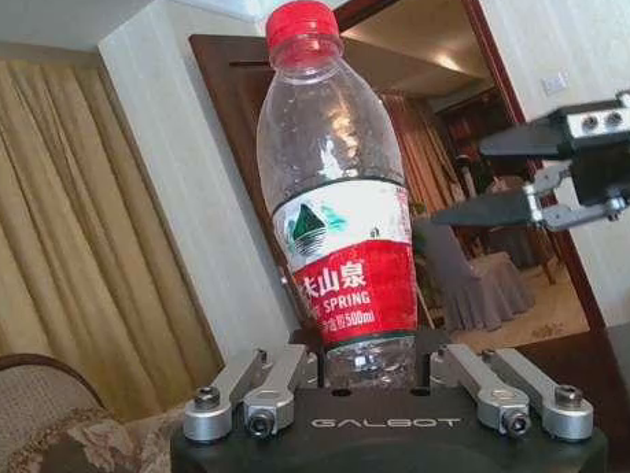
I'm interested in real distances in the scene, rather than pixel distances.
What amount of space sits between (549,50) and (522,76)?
0.15m

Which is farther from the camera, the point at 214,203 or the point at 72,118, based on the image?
the point at 72,118

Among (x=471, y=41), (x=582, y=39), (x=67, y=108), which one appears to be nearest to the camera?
(x=582, y=39)

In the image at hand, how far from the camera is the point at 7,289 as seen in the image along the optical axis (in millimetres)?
2243

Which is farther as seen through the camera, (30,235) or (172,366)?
(172,366)

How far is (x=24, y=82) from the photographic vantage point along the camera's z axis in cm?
263.1

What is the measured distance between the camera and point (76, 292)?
252.2 centimetres

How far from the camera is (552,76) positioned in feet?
7.47

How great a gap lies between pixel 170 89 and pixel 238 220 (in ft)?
2.11

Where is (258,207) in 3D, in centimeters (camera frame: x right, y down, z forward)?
(-22.8, -11.9, 223.0)

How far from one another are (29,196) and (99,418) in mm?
1350

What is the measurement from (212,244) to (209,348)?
0.87 meters

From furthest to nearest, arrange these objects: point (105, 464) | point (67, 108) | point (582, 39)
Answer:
1. point (67, 108)
2. point (582, 39)
3. point (105, 464)

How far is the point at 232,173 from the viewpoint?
2.27 meters

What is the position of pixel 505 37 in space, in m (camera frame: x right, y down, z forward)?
(0.851, -0.889, 2.336)

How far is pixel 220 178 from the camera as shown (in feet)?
7.58

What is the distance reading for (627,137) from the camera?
0.724 ft

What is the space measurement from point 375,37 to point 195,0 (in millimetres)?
883

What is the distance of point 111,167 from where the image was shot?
2.87 meters

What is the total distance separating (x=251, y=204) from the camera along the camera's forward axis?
2257 mm

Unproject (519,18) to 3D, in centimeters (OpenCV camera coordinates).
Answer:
(89.7, -95.8, 228.9)

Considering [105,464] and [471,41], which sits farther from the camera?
[471,41]

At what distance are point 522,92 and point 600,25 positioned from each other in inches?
15.87
